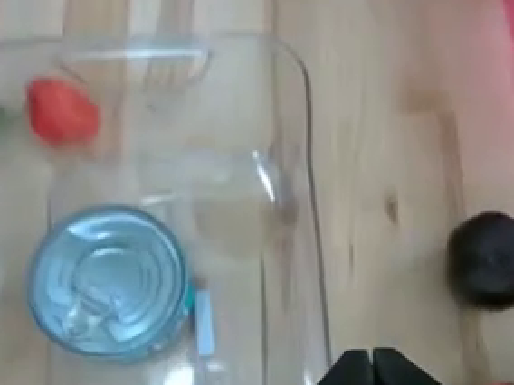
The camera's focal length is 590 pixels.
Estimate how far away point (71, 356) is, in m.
0.342
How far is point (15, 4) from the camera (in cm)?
39.2
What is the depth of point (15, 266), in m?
0.351
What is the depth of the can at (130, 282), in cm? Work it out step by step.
True size ≈ 8.5 cm
Opposite edges: (29, 282), (190, 282)
Size in the image = 190 - 29 = 161 px
Distance = focal length · true size / size in the image = 590 · 8.5 / 161 = 31.1 cm
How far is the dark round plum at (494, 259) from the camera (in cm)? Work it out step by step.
True size ≈ 5.5 cm
Opposite edges: (494, 212), (494, 309)
Size in the image = 309 - 212 = 97 px
Distance = focal length · true size / size in the image = 590 · 5.5 / 97 = 33.5 cm
